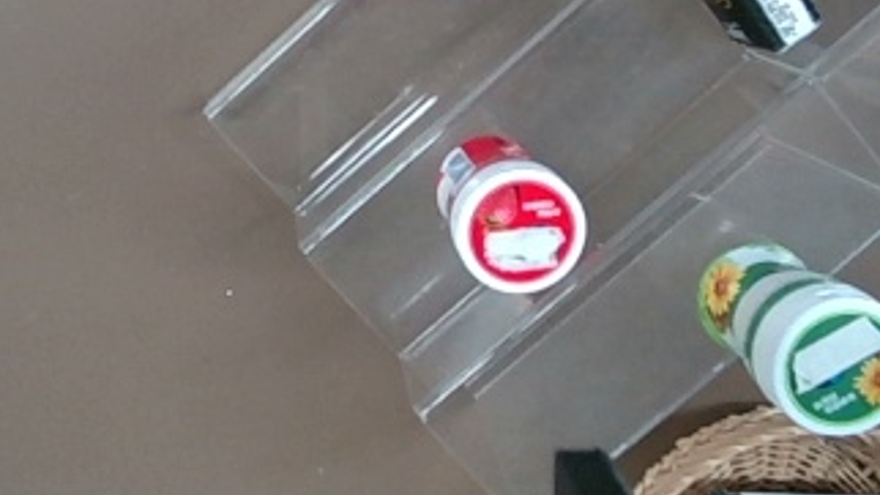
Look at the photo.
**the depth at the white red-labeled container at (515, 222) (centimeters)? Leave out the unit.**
40.8

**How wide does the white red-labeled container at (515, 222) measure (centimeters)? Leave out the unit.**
4.8

